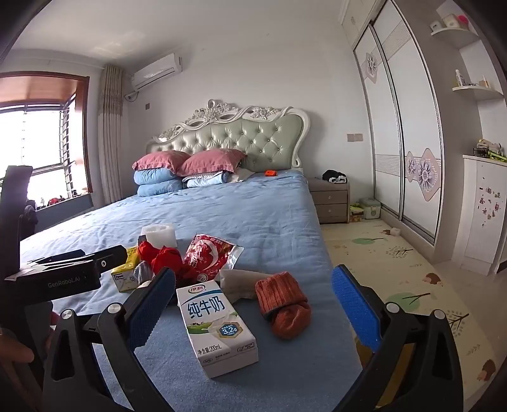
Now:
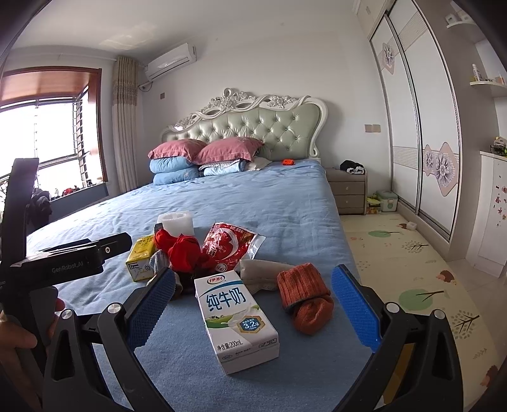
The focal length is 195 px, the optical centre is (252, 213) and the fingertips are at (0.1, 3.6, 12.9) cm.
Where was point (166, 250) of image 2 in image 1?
[149, 261]
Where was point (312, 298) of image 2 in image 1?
[289, 304]
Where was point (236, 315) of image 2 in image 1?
[215, 322]
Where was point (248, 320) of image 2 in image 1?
[226, 326]
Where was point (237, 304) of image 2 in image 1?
[217, 311]
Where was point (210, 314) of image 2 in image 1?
[191, 321]
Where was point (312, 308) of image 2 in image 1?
[290, 314]
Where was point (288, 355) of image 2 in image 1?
[268, 359]
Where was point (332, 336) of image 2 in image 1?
[311, 340]
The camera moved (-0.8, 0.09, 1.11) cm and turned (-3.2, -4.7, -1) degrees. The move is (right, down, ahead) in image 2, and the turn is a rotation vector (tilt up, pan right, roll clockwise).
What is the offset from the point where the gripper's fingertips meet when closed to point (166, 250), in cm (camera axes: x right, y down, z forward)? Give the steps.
Match in image 1: (149, 261)
Lens distortion: too large to triangulate
Depth ≈ 26.6 cm
Right of the camera ≈ -12.7 cm
Down from the camera ≈ 5.5 cm
Offset = (right, down, depth) − fingertips = (-12.7, 5.5, 26.6) − (0.1, 3.6, 12.9) = (-12.8, 1.9, 13.7) cm
Would closing now pinch that exact spot? no
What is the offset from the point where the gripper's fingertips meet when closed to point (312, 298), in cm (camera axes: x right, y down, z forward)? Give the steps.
Match in image 1: (289, 304)
Lens distortion: too large to triangulate
Depth ≈ 17.7 cm
Right of the camera ≈ 6.1 cm
Down from the camera ≈ 8.6 cm
Offset = (right, down, depth) − fingertips = (6.1, 8.6, 17.7) − (0.1, 3.6, 12.9) = (6.0, 5.0, 4.8) cm
Would closing now pinch that exact spot? no
